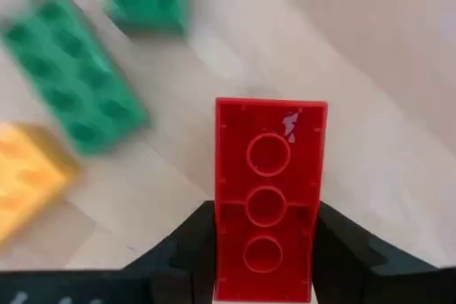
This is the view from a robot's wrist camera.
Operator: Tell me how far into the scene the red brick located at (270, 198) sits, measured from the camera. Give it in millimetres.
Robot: Roughly 86 mm from the viewpoint.
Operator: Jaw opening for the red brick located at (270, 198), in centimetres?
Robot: I'd put it at 3.1 cm.
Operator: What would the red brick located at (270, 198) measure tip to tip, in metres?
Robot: 0.062 m, roughly.
